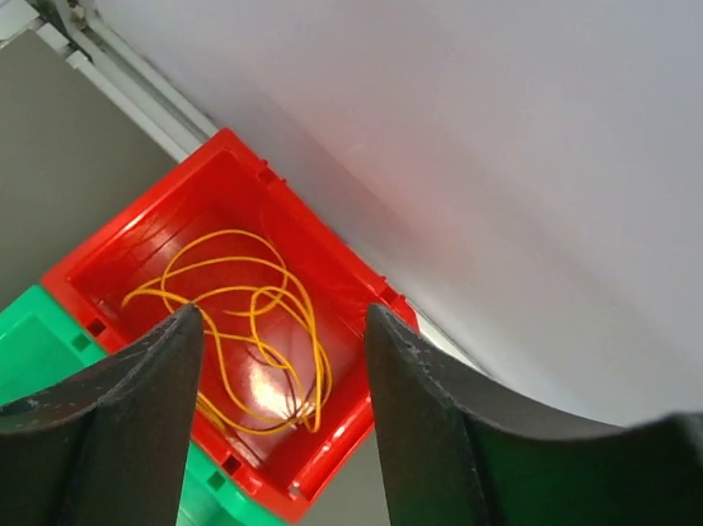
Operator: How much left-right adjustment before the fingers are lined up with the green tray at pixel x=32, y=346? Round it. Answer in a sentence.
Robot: The left/right displacement of the green tray at pixel x=32, y=346 relative to the tool tip is 5 in to the left.
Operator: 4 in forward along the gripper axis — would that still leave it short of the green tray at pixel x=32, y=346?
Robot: No.
